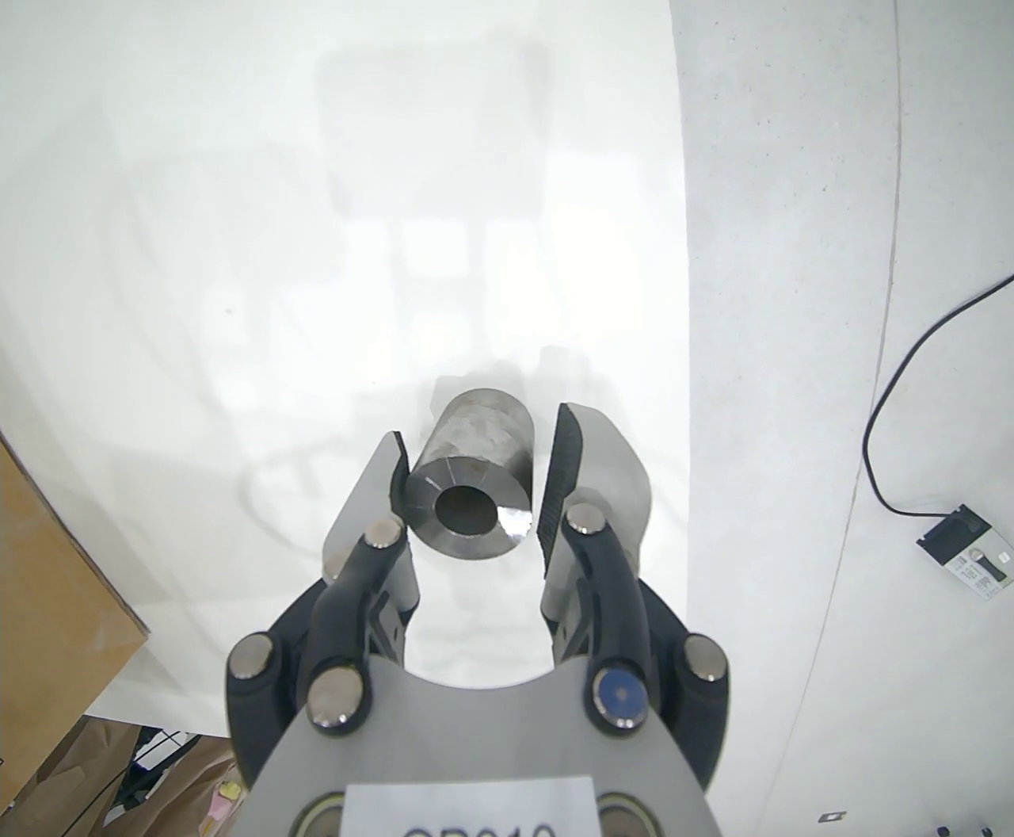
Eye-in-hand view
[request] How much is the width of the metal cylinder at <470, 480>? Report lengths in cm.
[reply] Approximately 3.2 cm.
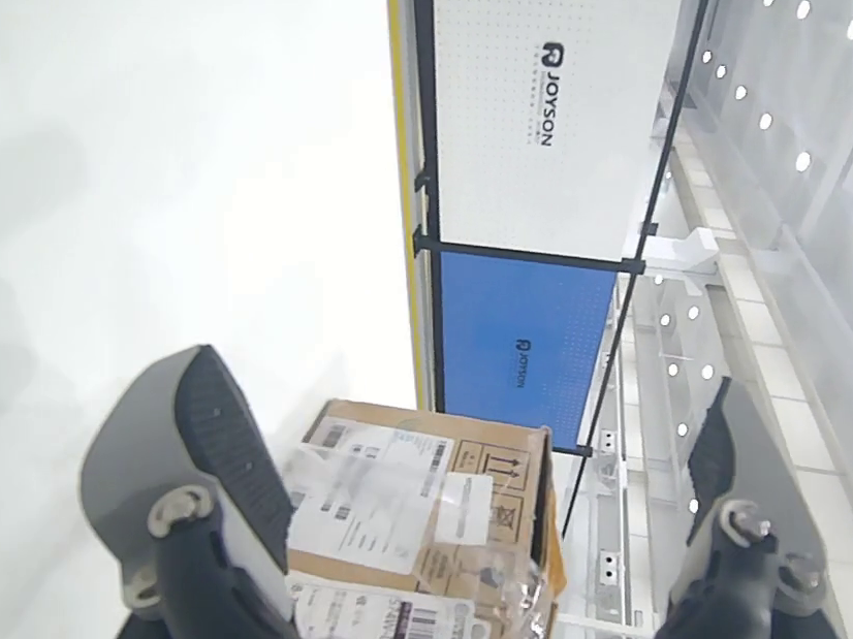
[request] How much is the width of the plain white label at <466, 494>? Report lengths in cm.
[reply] Approximately 3.0 cm.
